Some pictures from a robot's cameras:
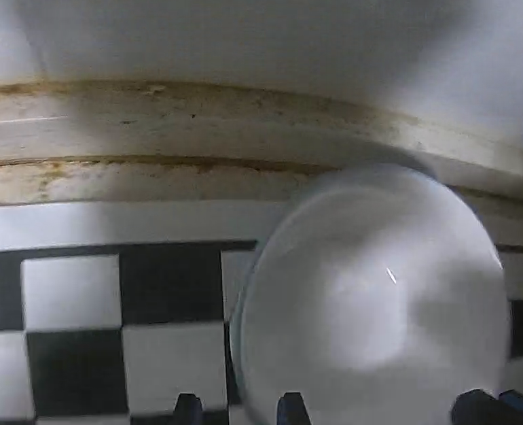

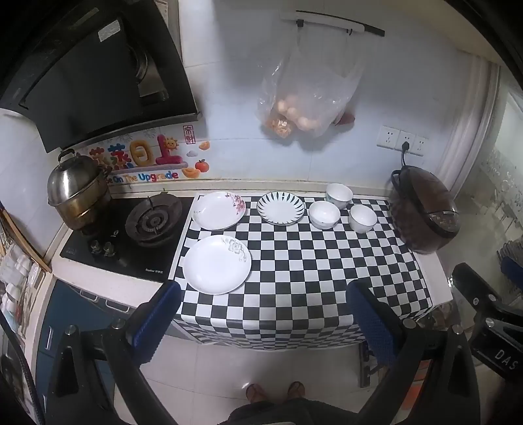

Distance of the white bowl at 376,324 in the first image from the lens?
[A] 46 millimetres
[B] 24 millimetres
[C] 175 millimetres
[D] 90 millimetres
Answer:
[C]
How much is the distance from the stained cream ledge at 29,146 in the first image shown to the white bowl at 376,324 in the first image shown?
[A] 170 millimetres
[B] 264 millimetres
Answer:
[A]
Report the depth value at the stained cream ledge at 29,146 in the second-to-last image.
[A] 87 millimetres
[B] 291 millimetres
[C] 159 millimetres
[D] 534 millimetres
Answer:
[C]
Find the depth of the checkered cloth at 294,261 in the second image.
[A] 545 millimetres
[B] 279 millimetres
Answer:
[A]
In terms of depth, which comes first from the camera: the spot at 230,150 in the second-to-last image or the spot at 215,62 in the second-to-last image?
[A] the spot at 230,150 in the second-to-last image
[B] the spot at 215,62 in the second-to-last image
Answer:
[B]
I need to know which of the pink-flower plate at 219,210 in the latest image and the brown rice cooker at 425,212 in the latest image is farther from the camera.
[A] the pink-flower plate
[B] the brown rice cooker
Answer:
[A]
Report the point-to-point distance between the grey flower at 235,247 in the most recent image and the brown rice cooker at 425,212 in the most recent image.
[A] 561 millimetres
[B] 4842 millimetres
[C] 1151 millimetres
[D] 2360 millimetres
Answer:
[A]
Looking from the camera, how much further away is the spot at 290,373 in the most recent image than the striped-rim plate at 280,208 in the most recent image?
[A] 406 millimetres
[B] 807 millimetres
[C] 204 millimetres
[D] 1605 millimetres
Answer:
[C]
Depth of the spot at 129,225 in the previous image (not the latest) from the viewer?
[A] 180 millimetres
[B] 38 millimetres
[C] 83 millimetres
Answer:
[A]
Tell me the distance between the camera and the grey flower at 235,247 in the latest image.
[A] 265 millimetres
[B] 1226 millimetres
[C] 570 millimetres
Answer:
[C]
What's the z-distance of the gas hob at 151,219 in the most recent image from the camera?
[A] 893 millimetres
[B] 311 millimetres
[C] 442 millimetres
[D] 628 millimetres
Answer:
[D]
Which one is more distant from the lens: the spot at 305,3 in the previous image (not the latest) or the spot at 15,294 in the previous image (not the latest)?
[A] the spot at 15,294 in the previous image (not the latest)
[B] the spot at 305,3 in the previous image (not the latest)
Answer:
[A]
